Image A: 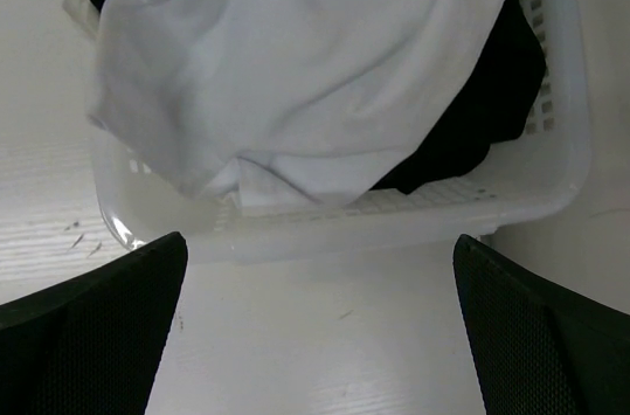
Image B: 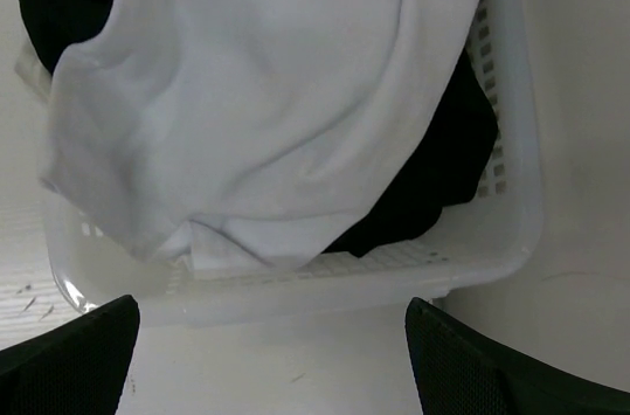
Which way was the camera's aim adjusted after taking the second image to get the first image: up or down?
Down
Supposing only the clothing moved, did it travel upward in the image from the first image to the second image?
No
